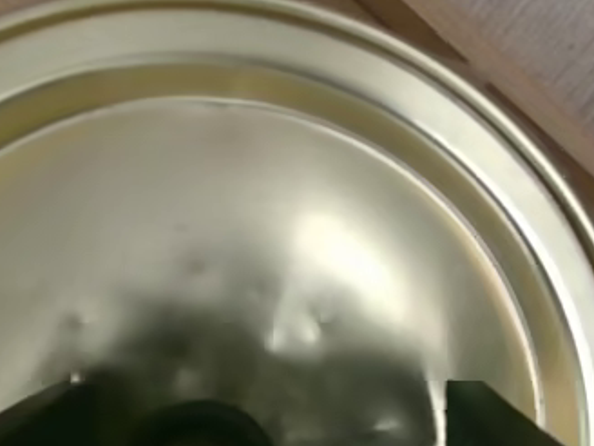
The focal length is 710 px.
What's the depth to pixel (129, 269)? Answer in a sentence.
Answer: Pixel (129, 269) lies at roughly 129 mm from the camera.
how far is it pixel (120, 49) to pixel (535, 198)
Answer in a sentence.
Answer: Between pixel (120, 49) and pixel (535, 198), the distance is 78 mm.
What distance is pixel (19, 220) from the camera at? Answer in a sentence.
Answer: The distance from the camera to pixel (19, 220) is 129 mm.
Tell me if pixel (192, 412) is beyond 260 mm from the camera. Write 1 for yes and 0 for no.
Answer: 0
